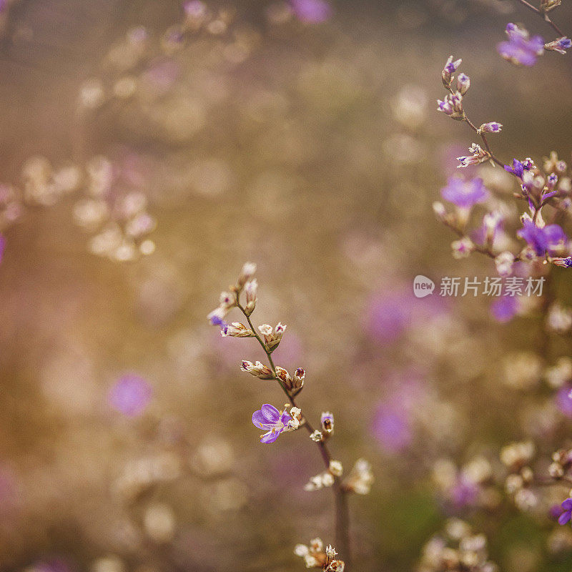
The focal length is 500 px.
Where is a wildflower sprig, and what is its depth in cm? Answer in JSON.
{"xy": [292, 415], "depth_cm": 8.3}
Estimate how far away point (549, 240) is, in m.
0.088
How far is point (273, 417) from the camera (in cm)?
8.9
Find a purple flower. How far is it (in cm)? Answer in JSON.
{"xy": [520, 46], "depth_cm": 9.7}
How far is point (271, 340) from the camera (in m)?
0.088
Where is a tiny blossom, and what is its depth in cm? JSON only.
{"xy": [542, 237], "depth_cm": 8.8}
